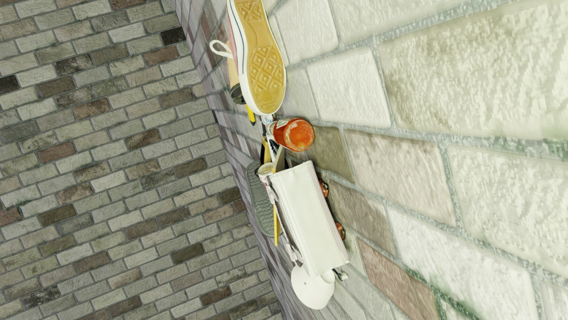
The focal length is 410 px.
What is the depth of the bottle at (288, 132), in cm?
80.5
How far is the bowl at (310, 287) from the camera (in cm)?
97.2
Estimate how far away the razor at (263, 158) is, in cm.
115.0
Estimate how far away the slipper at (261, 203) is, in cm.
125.5
